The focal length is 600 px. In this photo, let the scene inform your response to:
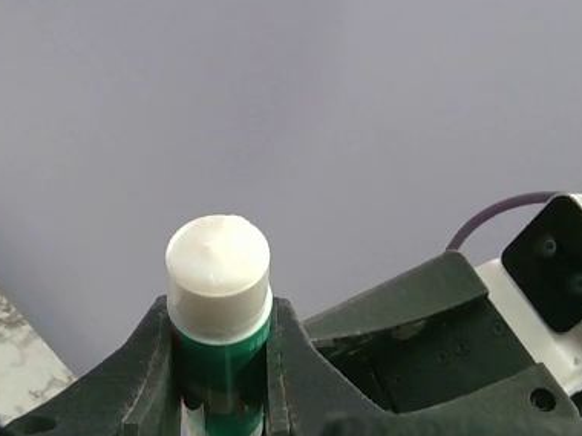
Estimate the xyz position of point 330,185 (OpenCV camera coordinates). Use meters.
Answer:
(0.047, -0.039, 0.743)

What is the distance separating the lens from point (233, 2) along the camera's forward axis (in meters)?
0.709

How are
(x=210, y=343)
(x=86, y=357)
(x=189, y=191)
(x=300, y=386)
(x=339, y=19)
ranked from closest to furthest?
(x=300, y=386)
(x=210, y=343)
(x=339, y=19)
(x=189, y=191)
(x=86, y=357)

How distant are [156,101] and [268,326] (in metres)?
0.663

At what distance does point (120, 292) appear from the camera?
31.21 inches

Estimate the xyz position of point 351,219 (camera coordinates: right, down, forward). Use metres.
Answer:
(0.074, 0.002, 0.749)

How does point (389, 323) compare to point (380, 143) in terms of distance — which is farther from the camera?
point (380, 143)

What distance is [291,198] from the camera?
2.459ft

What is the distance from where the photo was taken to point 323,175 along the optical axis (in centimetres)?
74.1

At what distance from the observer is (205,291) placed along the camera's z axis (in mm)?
103

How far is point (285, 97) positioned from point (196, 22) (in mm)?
139

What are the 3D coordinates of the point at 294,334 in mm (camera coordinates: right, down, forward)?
(1, 22, 116)

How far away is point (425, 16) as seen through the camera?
27.30 inches

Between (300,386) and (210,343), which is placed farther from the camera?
(210,343)

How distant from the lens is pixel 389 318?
208 mm

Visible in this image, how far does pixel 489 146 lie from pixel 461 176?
0.152 ft

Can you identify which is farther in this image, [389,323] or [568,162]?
[568,162]

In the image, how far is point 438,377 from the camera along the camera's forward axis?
8.60 inches

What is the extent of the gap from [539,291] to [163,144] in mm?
586

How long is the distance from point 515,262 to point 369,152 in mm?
494

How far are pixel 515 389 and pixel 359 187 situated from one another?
55.1 centimetres

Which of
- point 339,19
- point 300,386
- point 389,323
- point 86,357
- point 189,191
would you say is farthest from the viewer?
point 86,357

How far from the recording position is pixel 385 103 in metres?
0.718
